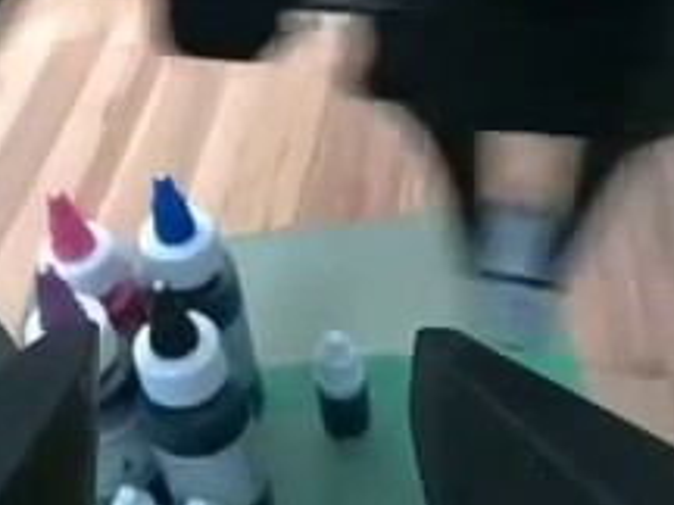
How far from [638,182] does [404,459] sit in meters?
0.18

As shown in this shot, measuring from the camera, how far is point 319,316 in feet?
1.38

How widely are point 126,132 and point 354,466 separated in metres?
0.26

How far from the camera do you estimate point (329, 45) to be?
596 mm

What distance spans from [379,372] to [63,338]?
0.32 m

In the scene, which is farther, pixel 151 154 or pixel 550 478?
pixel 151 154

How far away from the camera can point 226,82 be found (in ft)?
1.91

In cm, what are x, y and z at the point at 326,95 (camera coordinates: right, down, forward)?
(-0.7, -8.7, 56.0)

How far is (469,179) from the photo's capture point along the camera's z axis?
27.2 centimetres

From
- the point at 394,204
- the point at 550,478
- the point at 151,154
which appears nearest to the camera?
the point at 550,478

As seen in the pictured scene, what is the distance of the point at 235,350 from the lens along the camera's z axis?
0.36 meters

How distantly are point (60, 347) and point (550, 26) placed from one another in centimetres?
11.5

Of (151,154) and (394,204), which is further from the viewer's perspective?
(151,154)

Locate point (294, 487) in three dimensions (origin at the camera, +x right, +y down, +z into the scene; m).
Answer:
(-0.017, 0.087, 0.383)

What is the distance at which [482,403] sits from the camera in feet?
0.30

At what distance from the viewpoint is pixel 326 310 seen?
1.377 ft

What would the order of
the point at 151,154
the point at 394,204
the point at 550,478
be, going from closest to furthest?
1. the point at 550,478
2. the point at 394,204
3. the point at 151,154

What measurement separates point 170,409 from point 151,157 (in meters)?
0.25

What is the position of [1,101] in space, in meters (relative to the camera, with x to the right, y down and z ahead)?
(-0.205, -0.092, 0.595)

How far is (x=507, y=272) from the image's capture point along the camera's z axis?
0.29m

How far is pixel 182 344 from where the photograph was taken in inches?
12.04

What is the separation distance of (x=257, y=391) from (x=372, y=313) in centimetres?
5.7
